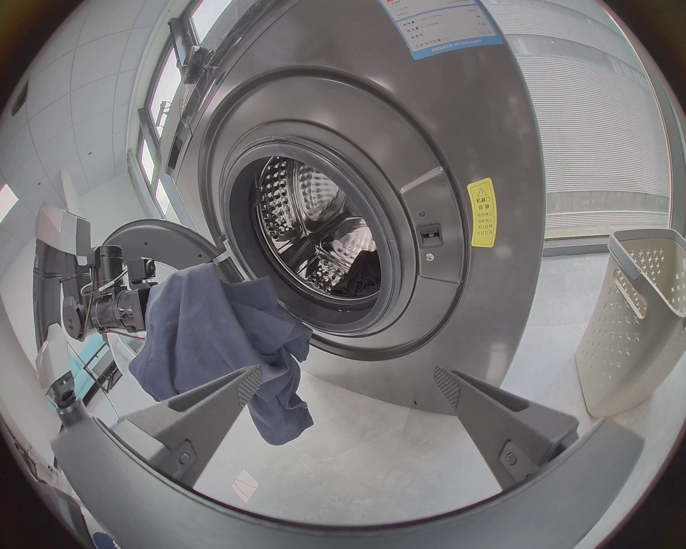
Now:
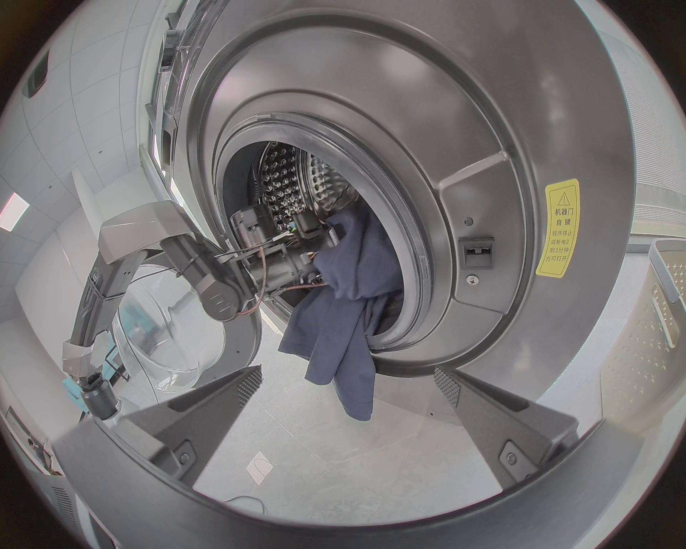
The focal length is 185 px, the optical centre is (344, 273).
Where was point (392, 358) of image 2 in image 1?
[375, 343]
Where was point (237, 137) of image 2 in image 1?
[250, 150]
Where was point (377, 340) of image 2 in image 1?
[360, 324]
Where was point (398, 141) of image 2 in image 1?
[372, 160]
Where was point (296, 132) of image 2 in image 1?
[301, 151]
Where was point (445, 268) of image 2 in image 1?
[409, 250]
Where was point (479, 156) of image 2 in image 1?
[424, 168]
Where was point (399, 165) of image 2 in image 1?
[373, 176]
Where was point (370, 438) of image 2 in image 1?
[359, 433]
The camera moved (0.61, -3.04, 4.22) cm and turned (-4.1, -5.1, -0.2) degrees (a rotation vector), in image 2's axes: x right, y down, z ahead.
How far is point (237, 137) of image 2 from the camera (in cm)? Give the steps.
Same point in image 1: (250, 150)
Lens distortion: too large to triangulate
Estimated depth ≈ 13.2 cm
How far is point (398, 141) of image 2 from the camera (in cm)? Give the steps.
Same point in image 1: (372, 160)
Lens distortion: too large to triangulate
Estimated depth ≈ 8.6 cm
